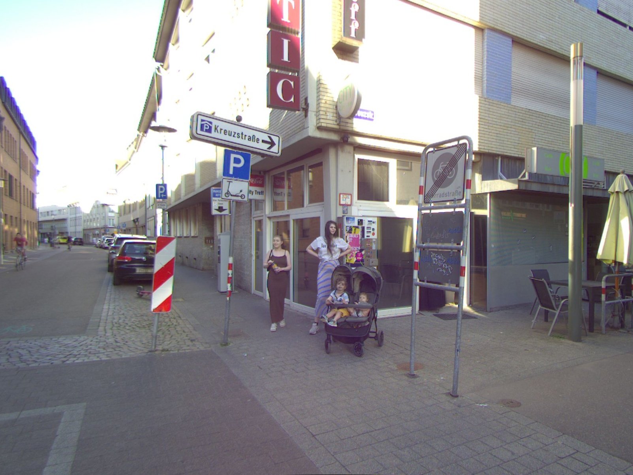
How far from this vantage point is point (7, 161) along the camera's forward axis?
1496 inches

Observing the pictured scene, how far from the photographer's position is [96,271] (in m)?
16.4

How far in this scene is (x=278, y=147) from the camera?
7.32 meters

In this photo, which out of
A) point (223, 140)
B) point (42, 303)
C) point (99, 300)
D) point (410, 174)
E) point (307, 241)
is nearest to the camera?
point (410, 174)

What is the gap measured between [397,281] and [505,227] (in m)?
5.07

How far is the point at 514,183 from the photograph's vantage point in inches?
291

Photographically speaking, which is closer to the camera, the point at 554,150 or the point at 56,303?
the point at 554,150

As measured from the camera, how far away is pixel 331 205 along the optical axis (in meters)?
6.83

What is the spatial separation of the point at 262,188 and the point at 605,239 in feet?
23.7

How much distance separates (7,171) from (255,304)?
41178 mm

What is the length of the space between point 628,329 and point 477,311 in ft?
8.08

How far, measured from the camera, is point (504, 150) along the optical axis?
8309mm

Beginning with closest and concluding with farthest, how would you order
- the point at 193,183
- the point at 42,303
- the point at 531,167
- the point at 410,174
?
1. the point at 410,174
2. the point at 531,167
3. the point at 42,303
4. the point at 193,183

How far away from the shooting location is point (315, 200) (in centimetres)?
759

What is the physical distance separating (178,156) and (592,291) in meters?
16.8

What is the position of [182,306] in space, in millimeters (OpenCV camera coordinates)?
(-3009, 1509, 8975)

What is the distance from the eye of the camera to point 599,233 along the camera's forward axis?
259 inches

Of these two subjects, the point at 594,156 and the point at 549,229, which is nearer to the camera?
the point at 549,229

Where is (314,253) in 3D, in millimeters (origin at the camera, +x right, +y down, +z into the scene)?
(-25, 251, 6370)

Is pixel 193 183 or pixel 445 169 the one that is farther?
pixel 193 183

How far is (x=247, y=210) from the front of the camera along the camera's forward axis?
1091 cm

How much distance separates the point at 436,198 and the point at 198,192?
1278 centimetres

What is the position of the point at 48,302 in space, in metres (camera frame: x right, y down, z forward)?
(-5.96, 1.39, 9.04)
